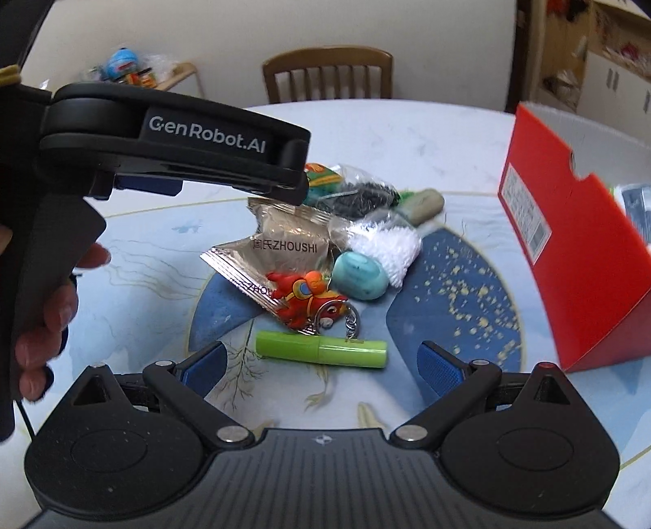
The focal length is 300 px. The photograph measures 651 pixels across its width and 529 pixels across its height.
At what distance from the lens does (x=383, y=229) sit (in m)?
0.226

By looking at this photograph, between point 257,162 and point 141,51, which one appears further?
point 141,51

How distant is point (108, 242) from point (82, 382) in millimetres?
299

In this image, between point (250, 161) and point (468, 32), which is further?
point (468, 32)

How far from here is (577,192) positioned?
143 mm

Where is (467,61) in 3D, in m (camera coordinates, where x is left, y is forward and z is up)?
(-0.569, 0.885, 0.823)

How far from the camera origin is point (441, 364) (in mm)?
102

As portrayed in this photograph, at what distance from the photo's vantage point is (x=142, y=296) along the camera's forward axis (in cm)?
23.5

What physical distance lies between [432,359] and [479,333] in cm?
10.3

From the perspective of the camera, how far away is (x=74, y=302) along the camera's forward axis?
3.79 inches

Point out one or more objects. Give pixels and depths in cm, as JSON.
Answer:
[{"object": "red figure keychain", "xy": [305, 301], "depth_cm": 19.4}, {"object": "lime green marker", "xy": [322, 349], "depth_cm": 17.7}, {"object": "open red box", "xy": [570, 252], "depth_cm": 15.7}]

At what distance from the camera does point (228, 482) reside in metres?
0.041

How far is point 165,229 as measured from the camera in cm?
29.2

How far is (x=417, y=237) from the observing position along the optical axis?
224mm

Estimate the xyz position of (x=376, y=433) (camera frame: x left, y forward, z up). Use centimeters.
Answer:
(-1.1, 5.6, -3.4)

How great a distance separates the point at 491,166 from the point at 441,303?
22.9 centimetres

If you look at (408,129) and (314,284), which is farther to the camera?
(408,129)

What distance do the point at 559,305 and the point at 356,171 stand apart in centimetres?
20.1
